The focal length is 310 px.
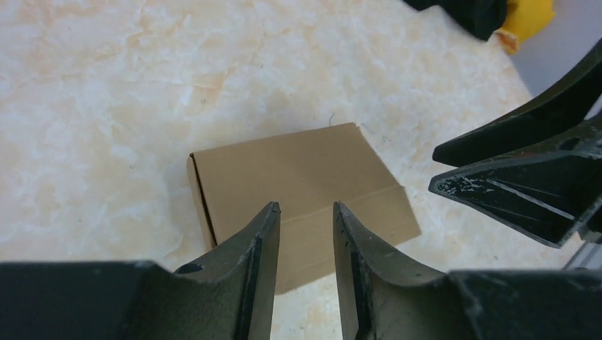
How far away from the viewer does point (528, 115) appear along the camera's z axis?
0.20 m

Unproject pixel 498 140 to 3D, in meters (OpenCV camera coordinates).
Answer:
(0.138, -0.021, 0.212)

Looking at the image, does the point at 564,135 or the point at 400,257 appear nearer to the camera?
the point at 400,257

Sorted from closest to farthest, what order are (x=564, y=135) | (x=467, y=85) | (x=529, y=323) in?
(x=529, y=323)
(x=564, y=135)
(x=467, y=85)

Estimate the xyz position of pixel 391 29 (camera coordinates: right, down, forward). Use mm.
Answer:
(141, -218, 473)

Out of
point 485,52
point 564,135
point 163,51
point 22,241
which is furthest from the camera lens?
point 485,52

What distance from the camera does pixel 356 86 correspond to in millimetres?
421

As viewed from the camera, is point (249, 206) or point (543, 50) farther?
point (543, 50)

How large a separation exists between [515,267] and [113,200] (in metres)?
0.52

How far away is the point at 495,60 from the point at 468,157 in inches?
17.28

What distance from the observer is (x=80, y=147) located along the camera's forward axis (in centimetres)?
28.8

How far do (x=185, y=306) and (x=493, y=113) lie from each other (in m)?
0.59

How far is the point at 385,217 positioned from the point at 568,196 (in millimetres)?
142

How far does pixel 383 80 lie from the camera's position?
441mm

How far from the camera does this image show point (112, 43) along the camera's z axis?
0.32 metres

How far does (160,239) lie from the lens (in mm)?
292

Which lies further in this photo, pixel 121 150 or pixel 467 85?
pixel 467 85

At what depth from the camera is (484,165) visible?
186 millimetres

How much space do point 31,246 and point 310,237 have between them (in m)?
0.23

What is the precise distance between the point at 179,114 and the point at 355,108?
8.59 inches

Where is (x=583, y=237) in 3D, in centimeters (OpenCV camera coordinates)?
(16.3, 3.9, 17.4)

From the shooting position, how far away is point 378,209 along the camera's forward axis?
11.40 inches

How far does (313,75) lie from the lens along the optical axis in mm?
401
